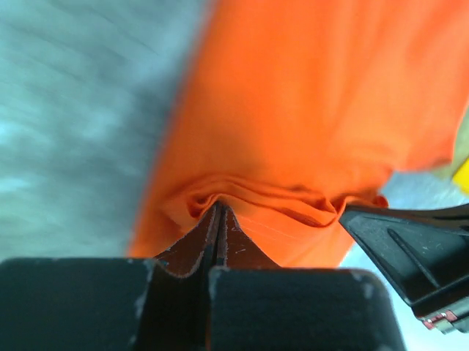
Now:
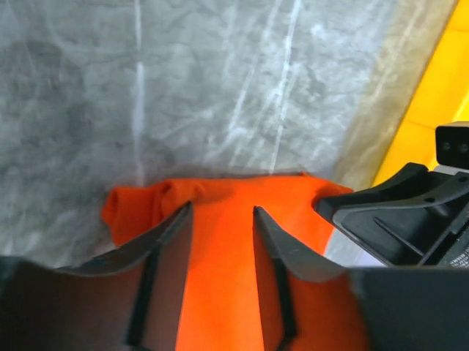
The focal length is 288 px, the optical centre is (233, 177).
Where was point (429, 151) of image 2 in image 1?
out of view
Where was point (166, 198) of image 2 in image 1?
moved
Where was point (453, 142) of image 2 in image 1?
out of view
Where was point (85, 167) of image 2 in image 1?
moved
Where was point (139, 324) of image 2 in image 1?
on the gripper
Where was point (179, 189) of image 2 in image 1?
moved
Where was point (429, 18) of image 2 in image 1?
out of view
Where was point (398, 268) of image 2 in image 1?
on the gripper
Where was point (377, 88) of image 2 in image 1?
out of view
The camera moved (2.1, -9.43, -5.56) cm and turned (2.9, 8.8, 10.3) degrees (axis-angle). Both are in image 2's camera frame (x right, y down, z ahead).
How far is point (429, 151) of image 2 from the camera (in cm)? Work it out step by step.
In image 1: out of view, so can't triangulate
Estimated depth ≈ 39.3 cm
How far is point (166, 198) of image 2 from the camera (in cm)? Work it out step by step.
In image 1: it moved, so can't triangulate
Estimated depth ≈ 14.2 cm
